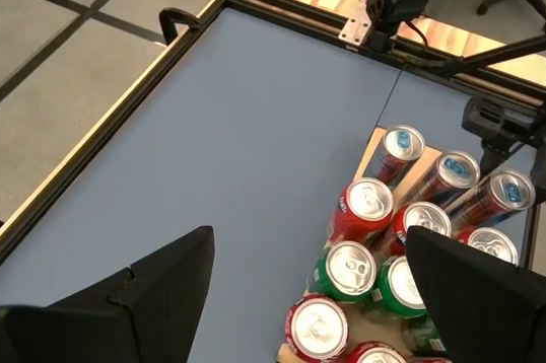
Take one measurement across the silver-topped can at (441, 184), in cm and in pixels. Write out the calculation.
Real size ≈ 4.8 cm
Edges: (426, 170), (456, 197)
Size in pixels = √((456 − 426)² + (197 − 170)²) = 40 px
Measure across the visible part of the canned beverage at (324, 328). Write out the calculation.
Real size ≈ 6.1 cm
Edges: (285, 328), (347, 328)
Size in pixels = 347 − 285 = 62 px
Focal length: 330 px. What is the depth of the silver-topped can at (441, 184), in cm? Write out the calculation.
Depth = focal length × real size ÷ size in pixels = 330 × 4.8 ÷ 40 = 39.6 cm
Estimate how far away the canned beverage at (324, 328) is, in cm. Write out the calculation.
Depth = focal length × real size ÷ size in pixels = 330 × 6.1 ÷ 62 = 32.5 cm
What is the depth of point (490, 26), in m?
1.907
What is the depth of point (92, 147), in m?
0.579
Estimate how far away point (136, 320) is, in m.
0.061
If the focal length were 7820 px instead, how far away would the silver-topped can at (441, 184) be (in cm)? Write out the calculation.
Depth = focal length × real size ÷ size in pixels = 7820 × 4.8 ÷ 40 = 938.4 cm
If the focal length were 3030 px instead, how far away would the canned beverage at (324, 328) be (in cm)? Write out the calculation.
Depth = focal length × real size ÷ size in pixels = 3030 × 6.1 ÷ 62 = 298.1 cm
